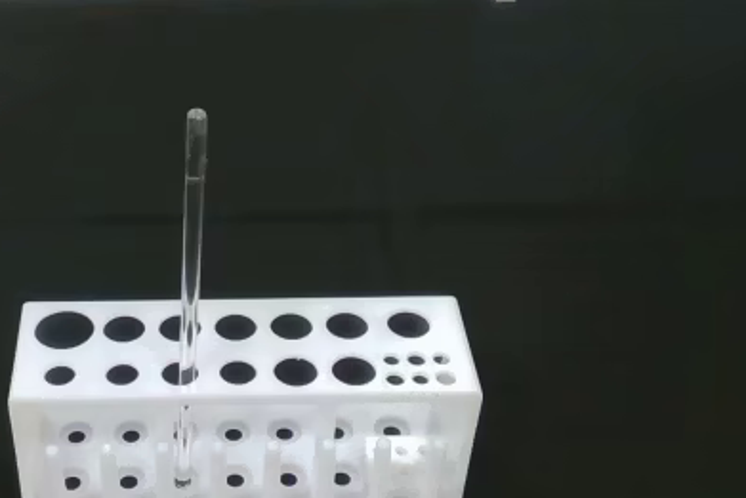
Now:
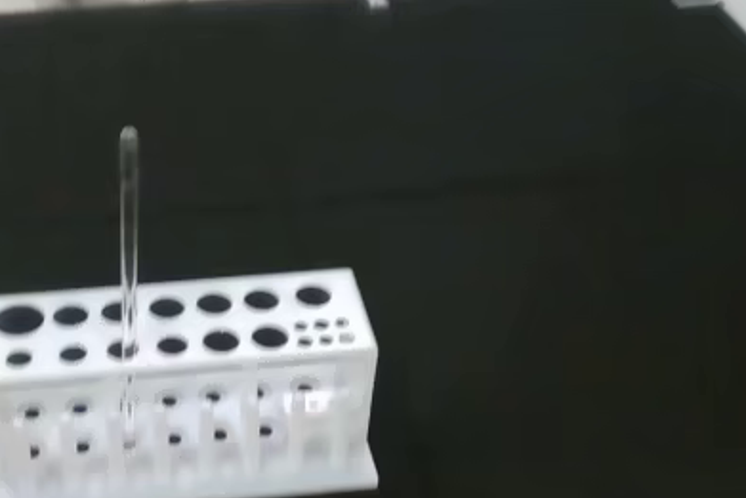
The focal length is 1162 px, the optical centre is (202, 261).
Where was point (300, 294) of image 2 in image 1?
[393, 322]
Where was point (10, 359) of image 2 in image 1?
[50, 374]
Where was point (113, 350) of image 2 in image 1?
[169, 372]
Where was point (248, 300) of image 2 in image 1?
[331, 325]
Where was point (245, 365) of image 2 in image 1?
[321, 400]
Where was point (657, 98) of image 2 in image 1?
out of view
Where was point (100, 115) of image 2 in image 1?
[184, 105]
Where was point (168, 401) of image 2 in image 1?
[232, 435]
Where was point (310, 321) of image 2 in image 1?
[402, 354]
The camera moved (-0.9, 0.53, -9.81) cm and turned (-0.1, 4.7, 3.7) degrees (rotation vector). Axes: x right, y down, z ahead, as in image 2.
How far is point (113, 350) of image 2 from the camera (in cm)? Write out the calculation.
Same point in image 1: (169, 372)
Lens distortion: small
With the camera's turn undone = (169, 372) rotated by (0.1, -4.7, -3.7) degrees = (80, 376)
Shift in x = 80 - 113 = -33 px
Pixels from centre = 80 - 202 = -122 px
Depth = (focal length * move right - pixels from centre * move ahead) / shift = (1162 * (-0.9) - (-122) * (-9.81)) / (-33) = (-1045.8 - 1196.82) / (-33) = -2242.62 / (-33) = 68.0 cm
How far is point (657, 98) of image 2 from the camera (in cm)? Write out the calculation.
Same point in image 1: out of view, so can't triangulate
Estimated depth ~ 103.2 cm
